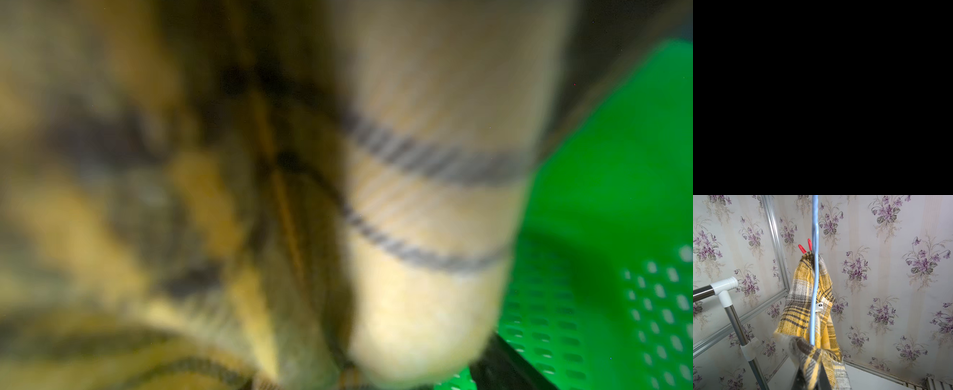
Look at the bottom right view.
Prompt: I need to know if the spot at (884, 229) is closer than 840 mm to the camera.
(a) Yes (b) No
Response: (a) Yes

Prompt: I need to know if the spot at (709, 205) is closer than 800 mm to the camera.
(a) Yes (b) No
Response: (a) Yes

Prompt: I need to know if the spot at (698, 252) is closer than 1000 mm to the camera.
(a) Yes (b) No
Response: (a) Yes

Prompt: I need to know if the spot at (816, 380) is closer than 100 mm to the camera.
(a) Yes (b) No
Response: (a) Yes

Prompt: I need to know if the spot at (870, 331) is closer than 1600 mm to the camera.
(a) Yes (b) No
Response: (a) Yes

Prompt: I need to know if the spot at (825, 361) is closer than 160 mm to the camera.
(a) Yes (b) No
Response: (a) Yes

